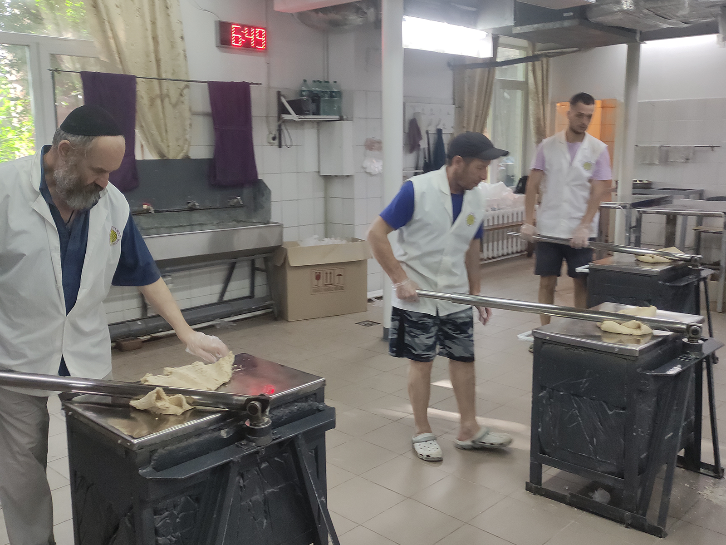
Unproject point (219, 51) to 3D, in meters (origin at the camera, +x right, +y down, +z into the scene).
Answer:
(-1.13, -1.74, 5.37)

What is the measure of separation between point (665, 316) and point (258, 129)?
383 centimetres

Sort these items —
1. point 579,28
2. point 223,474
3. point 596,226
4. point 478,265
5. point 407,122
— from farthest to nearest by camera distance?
point 407,122, point 579,28, point 596,226, point 478,265, point 223,474

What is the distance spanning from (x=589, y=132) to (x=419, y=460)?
7.12 metres

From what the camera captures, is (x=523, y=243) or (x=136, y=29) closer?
(x=136, y=29)

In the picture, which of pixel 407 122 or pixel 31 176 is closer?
pixel 31 176

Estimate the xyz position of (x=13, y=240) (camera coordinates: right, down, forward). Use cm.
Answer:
(-94, -9, 183)

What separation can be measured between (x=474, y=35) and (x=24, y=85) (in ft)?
11.6

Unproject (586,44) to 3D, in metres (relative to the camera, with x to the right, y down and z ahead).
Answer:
(2.06, -2.10, 6.26)

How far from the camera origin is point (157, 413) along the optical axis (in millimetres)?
1638

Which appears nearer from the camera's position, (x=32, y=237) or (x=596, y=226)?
(x=32, y=237)

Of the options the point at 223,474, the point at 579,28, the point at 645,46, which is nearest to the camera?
the point at 223,474

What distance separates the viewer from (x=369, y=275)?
6328mm

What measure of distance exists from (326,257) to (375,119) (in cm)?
146

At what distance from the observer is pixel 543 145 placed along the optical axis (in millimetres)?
4420

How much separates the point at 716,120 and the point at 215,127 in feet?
18.9

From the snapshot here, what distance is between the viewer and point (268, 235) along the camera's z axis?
17.7ft

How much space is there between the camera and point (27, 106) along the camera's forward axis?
4637 millimetres

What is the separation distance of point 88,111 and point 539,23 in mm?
4622

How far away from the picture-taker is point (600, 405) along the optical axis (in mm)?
2483

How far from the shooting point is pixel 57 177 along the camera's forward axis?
184cm

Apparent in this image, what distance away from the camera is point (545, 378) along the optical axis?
103 inches

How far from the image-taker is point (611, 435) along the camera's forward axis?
2.48 meters
